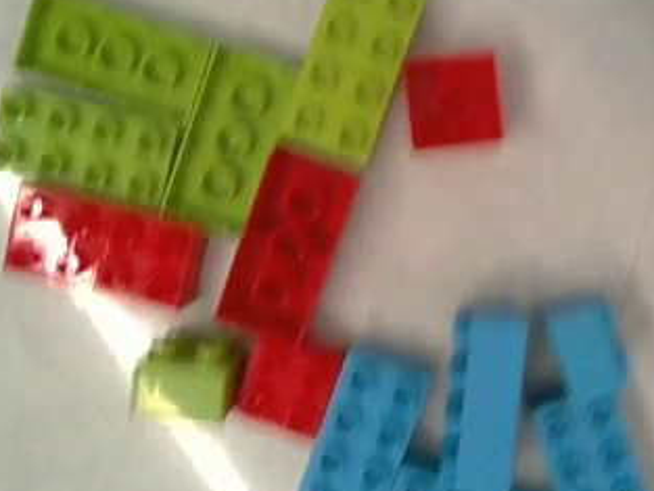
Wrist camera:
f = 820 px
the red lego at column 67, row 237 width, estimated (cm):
3.0
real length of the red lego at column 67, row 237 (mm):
67
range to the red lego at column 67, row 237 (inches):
11.2
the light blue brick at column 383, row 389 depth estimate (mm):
292
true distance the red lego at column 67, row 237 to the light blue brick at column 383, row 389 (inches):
4.8
